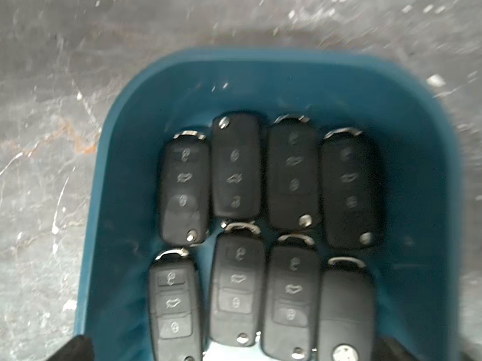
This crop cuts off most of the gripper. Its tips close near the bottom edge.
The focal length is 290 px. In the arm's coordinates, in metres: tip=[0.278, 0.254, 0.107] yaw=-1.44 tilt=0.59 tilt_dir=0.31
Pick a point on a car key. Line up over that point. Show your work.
Car key: at (348, 295)
Where the gripper would land: (254, 290)
Error right in the image ≈ 0.054 m
Error up in the image ≈ -0.001 m
Image right, in the arm's axes = (cos(yaw), sin(yaw)) = (cos(-1.44), sin(-1.44)) = (0.130, -0.991)
Image up, in the arm's axes = (-sin(yaw), cos(yaw)) = (0.991, 0.130)
Move = error right * image right + error up * image up = 0.054 * (0.130, -0.991) + (-0.001) * (0.991, 0.130) = (0.006, -0.054) m
Target = tip + move = (0.278, 0.254) + (0.006, -0.054) = (0.284, 0.200) m
Distance to move = sqrt(0.006^2 + (-0.054)^2) = 0.054 m
Lined up before moving (within 0.02 m)? 0.054 >= 0.02, so no
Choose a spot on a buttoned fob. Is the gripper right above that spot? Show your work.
Buttoned fob: at (185, 166)
Where the gripper would land: (254, 290)
Error right in the image ≈ -0.044 m
Error up in the image ≈ 0.070 m
Image right, in the arm's axes = (cos(yaw), sin(yaw)) = (cos(-1.44), sin(-1.44)) = (0.130, -0.991)
Image up, in the arm's axes = (-sin(yaw), cos(yaw)) = (0.991, 0.130)
Move = error right * image right + error up * image up = -0.044 * (0.130, -0.991) + 0.070 * (0.991, 0.130) = (0.064, 0.053) m
Target = tip + move = (0.278, 0.254) + (0.064, 0.053) = (0.342, 0.307) m
Distance to move = sqrt(0.064^2 + 0.053^2) = 0.083 m
Lined up (within 0.02 m)? 0.083 >= 0.02, so no
